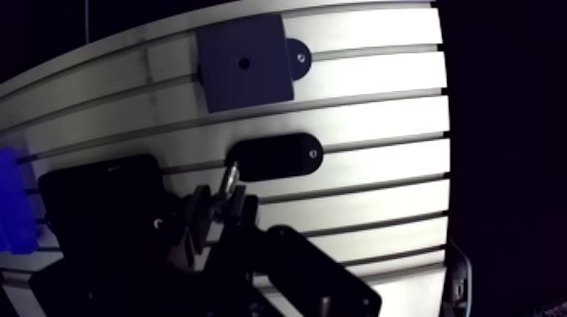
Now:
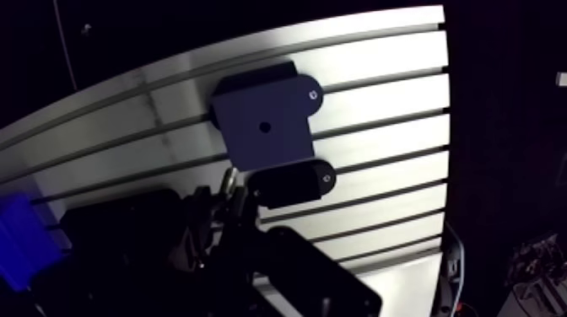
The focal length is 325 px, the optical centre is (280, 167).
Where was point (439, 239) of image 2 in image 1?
[442, 253]
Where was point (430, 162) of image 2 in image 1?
[429, 150]
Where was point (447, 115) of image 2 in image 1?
[445, 97]
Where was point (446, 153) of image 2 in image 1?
[447, 141]
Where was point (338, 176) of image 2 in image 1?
[326, 155]
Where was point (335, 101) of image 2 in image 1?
[324, 70]
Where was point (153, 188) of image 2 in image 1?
[133, 152]
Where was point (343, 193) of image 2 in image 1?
[332, 177]
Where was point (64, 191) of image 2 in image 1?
[50, 151]
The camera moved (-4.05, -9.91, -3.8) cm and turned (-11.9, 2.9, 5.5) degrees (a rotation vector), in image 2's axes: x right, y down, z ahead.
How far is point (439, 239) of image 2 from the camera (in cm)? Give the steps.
In image 1: (442, 253)
Lens distortion: too large to triangulate
Depth ≈ 44.1 cm
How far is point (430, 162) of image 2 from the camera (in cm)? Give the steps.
In image 1: (429, 150)
Lens distortion: too large to triangulate
Depth ≈ 37.5 cm
